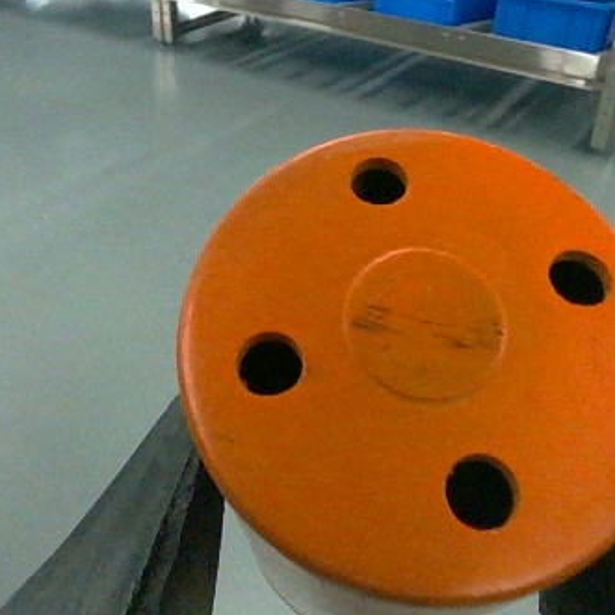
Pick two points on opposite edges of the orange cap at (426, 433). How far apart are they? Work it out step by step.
Real size ~ 4.1 cm
Edge pixels: (426, 132), (426, 604)
Size in pixels = 604 - 132 = 472 px
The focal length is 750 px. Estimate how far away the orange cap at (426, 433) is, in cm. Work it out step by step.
Depth = focal length * real size / size in pixels = 750 * 4.1 / 472 = 6.5 cm
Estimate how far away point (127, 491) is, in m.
0.072
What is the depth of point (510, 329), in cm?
6.5
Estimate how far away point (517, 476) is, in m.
0.062
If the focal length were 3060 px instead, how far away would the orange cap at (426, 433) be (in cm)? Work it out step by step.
Depth = focal length * real size / size in pixels = 3060 * 4.1 / 472 = 26.6 cm
